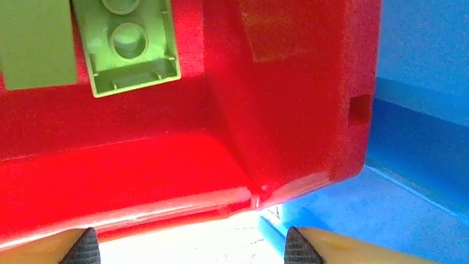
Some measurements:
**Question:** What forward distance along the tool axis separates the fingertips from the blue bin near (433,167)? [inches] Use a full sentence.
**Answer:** The remaining forward travel before the fingers are even with the blue bin near (433,167) is 0.2 in.

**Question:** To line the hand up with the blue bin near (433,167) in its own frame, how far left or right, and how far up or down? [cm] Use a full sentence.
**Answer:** To line the gripper up with the blue bin near (433,167) in its own frame, it should move 6.0 cm right and 2.0 cm up.

